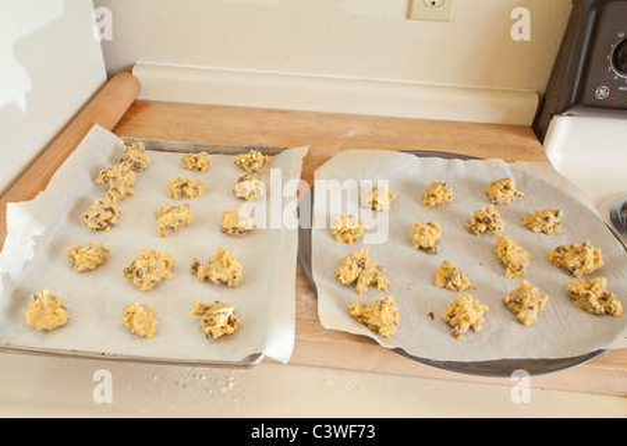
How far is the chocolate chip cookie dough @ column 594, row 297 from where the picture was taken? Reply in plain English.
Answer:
From the lens, the chocolate chip cookie dough @ column 594, row 297 is about 69.4 cm away.
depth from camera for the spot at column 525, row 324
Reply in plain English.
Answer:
Seen from the camera, the spot at column 525, row 324 lies at a depth of 68.1 cm.
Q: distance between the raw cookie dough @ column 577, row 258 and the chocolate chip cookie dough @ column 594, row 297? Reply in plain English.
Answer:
From the raw cookie dough @ column 577, row 258 to the chocolate chip cookie dough @ column 594, row 297 it is 5.3 cm.
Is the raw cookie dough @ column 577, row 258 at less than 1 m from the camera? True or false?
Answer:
true
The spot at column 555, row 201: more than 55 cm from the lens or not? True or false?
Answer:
true
